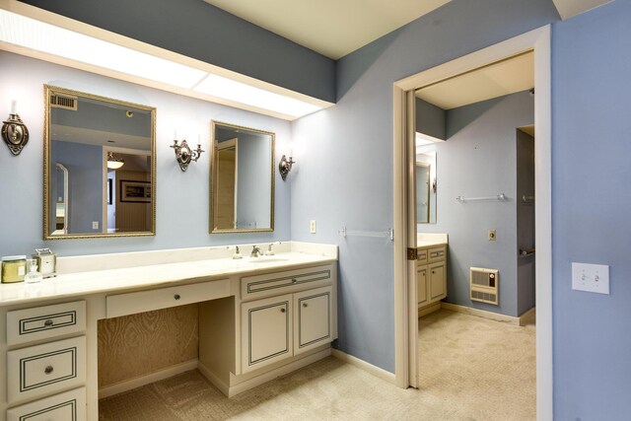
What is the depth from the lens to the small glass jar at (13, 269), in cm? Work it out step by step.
Edges: (13, 255), (13, 283)
Physical span across the view ~ 15.6 cm
Span in the image = 283 - 255 = 28 px
Focal length ~ 310 px
Depth = focal length * physical span / span in the image = 310 * 15.6 / 28 = 172.7 cm
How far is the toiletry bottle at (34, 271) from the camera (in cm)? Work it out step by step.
Edges: (33, 258), (33, 282)
Physical span across the view ~ 14.0 cm
Span in the image = 282 - 258 = 24 px
Depth = focal length * physical span / span in the image = 310 * 14.0 / 24 = 180.8 cm
